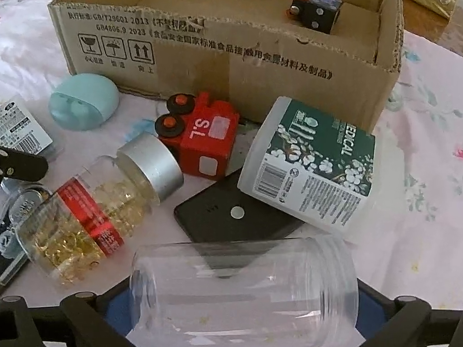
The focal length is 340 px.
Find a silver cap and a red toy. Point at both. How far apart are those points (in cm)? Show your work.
Silver cap: at (144, 150), depth ~ 17.0 cm
Red toy: at (196, 130), depth ~ 19.6 cm
Offset in the image plane ~ 2.9 cm
Depth offset = 19.6 - 17.0 = 2.6 cm
Total distance = sqrt(offset in the image plane**2 + depth offset**2) = sqrt(2.9**2 + 2.6**2) = 3.9 cm
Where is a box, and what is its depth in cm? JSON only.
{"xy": [157, 24], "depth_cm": 18.4}
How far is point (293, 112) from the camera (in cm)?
18.0
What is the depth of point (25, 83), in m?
0.250
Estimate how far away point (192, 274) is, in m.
0.113
